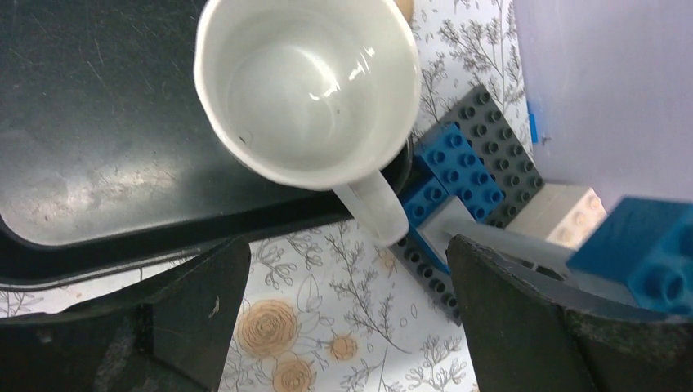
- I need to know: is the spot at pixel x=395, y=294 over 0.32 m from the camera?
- Nope
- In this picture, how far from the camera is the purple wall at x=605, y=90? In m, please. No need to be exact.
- 0.22 m
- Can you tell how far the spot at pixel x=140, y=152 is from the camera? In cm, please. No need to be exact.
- 19 cm
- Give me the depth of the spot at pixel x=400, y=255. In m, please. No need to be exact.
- 0.25 m
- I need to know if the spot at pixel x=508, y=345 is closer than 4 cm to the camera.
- Nope
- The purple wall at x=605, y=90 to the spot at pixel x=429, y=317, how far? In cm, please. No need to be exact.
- 19 cm
